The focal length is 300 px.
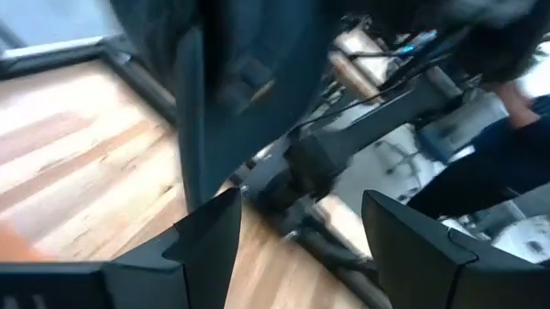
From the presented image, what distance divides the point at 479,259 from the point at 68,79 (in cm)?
50.8

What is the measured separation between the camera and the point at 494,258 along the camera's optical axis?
0.060 m

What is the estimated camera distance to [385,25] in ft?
0.586

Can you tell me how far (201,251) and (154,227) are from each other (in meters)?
0.345

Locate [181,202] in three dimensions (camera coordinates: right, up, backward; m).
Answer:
(-0.131, -0.067, -0.421)

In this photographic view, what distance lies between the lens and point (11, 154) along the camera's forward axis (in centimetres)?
32.3

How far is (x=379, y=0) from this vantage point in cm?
17.5

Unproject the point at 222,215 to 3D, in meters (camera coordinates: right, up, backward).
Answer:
(-0.014, -0.016, -0.081)

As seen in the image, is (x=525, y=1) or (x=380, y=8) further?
(x=380, y=8)

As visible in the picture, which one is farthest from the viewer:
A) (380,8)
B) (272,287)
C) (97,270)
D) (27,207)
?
(272,287)

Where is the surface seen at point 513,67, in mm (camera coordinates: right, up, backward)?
(122, 45, -148)

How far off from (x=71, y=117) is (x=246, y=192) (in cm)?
26.7

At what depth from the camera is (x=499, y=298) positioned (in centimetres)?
5.0

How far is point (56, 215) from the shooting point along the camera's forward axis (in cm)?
31.6

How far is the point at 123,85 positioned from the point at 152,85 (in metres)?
0.046

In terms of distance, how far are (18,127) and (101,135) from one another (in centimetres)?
8.5

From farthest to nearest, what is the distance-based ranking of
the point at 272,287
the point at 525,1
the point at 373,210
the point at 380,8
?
the point at 272,287
the point at 380,8
the point at 525,1
the point at 373,210

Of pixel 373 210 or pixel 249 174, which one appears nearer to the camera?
pixel 373 210

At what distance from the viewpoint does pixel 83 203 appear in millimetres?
339

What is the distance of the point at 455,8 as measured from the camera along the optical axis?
0.162 metres

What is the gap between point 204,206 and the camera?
0.087 meters

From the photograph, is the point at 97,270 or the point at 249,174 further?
the point at 249,174

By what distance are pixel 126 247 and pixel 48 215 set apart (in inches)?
3.29
